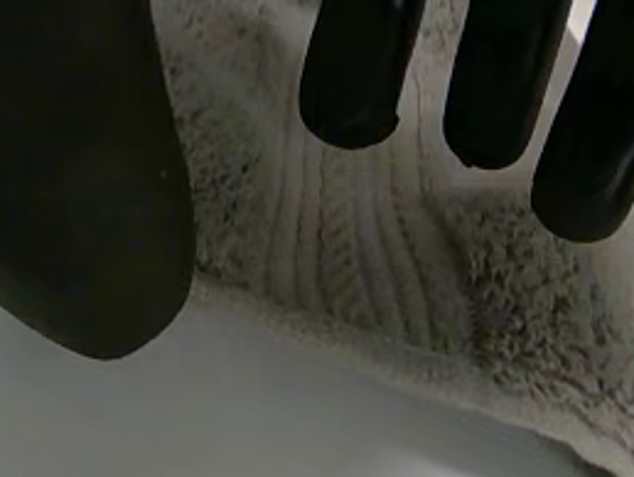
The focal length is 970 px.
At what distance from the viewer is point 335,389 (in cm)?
13.3

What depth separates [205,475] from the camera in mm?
112

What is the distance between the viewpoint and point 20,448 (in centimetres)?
10.2

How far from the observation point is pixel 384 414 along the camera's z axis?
13.6cm

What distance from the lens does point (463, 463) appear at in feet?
0.459
